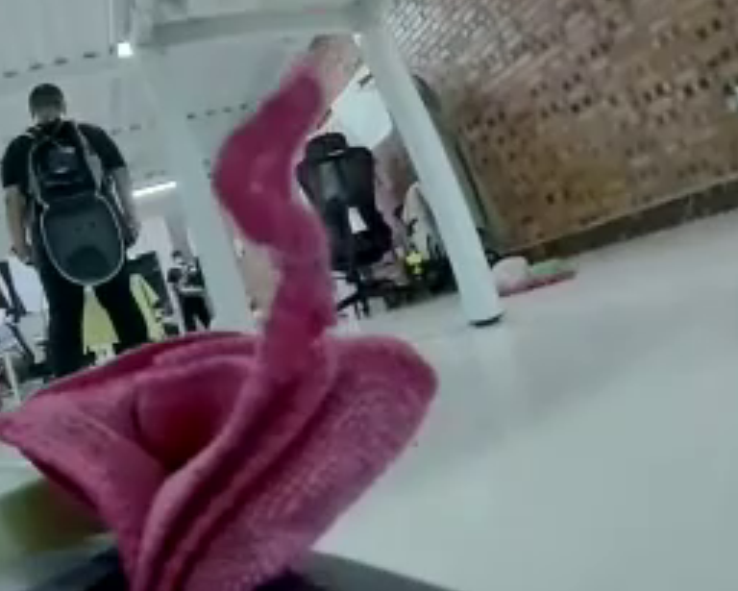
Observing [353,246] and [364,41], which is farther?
[353,246]

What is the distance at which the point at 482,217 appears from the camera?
2.546m

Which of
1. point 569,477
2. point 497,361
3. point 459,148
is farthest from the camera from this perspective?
point 459,148

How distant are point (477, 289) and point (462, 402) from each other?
49.8 centimetres

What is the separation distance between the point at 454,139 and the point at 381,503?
257.7 cm

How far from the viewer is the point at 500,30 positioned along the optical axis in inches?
94.44

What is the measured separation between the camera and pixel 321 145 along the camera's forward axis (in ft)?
8.693

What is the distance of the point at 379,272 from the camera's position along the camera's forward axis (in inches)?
115.00

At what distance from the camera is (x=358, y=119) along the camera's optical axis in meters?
2.897

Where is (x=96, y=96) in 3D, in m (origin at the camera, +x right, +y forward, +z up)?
(-2.552, 3.580, 2.114)

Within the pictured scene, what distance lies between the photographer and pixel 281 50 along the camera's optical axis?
13.826ft

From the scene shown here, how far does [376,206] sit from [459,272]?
75.39 inches

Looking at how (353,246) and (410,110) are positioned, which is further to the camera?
(353,246)

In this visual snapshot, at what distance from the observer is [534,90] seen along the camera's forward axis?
2389 mm

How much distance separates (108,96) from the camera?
370.1 cm

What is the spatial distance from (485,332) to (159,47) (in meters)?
0.772

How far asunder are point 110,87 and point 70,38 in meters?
0.890

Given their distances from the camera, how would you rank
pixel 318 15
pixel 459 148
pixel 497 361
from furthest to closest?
pixel 459 148 > pixel 318 15 > pixel 497 361

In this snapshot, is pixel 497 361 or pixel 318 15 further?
pixel 318 15

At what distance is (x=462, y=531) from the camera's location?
0.706ft

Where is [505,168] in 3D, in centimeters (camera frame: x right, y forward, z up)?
(82.7, 270.4, 73.1)

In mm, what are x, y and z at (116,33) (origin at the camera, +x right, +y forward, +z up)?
(-1912, 2955, 2314)

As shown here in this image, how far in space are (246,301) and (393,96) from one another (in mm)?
560
